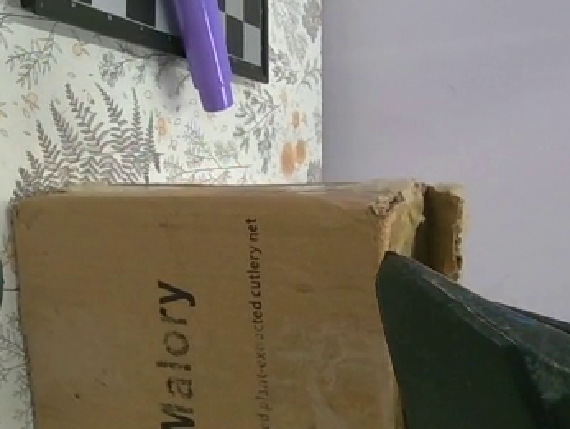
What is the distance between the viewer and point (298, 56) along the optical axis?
0.761 metres

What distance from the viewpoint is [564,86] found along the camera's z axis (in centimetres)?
77.6

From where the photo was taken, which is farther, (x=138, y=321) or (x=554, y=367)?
(x=138, y=321)

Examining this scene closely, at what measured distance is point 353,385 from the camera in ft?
0.946

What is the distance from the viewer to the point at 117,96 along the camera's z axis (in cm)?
44.8

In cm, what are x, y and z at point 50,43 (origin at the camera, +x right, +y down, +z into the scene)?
(-14.7, -10.7, 38.5)

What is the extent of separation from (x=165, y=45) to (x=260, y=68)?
0.169m

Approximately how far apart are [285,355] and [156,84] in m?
0.275

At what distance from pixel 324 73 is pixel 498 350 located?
813 mm

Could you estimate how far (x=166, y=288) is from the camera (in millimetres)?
320

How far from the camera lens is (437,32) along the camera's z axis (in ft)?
2.716

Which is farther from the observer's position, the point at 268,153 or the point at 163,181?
the point at 268,153

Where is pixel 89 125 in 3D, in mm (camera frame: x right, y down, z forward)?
(-132, -60, 421)

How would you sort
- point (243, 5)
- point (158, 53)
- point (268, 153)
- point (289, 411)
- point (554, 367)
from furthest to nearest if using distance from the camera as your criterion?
point (268, 153) > point (243, 5) > point (158, 53) > point (289, 411) > point (554, 367)

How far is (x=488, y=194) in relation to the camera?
809 millimetres

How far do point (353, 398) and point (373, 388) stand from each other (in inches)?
0.41

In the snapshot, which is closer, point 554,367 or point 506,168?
point 554,367

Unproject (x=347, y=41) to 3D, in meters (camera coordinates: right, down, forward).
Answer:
(0.082, -0.231, 0.871)

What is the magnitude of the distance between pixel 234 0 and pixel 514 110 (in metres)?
0.394

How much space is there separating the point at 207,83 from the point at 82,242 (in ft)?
0.647

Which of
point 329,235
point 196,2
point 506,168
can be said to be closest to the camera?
point 329,235

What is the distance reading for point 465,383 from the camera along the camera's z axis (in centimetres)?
10.8

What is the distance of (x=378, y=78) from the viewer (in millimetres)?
855
